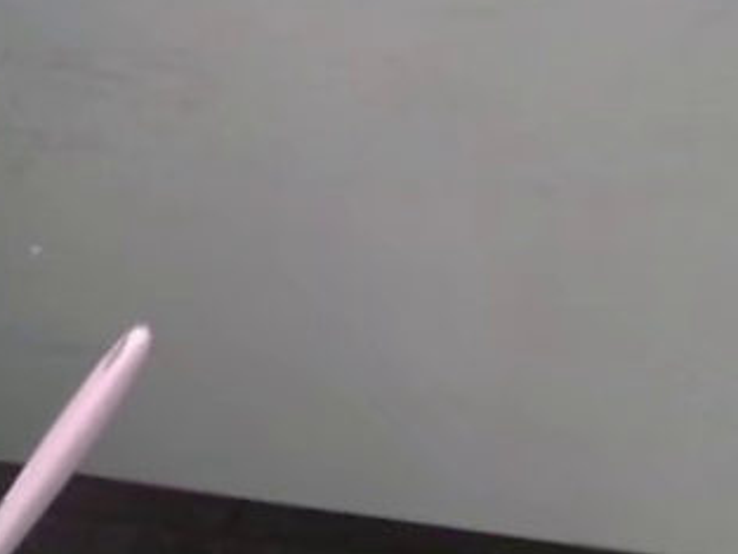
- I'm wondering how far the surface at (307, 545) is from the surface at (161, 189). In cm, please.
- I'd say 41.0 cm.
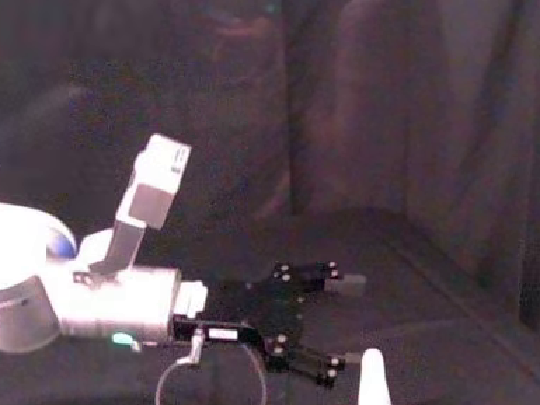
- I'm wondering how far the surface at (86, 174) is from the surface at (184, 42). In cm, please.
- I'd say 24.6 cm.
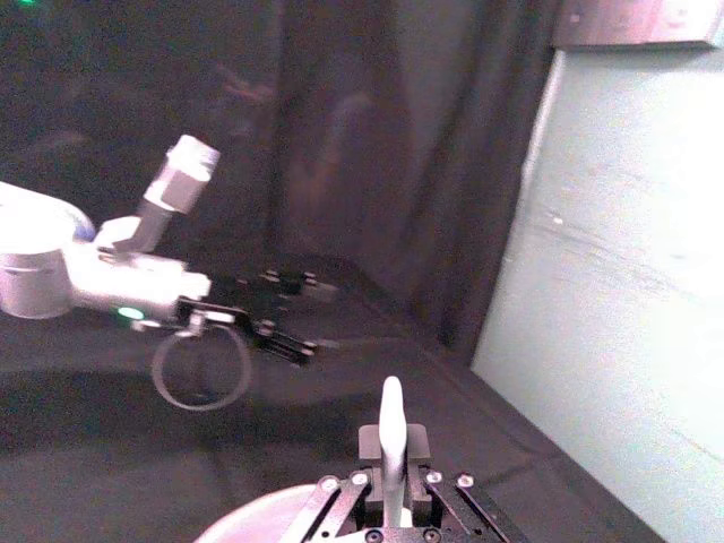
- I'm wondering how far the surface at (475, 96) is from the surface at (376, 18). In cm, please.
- I'd say 23.4 cm.
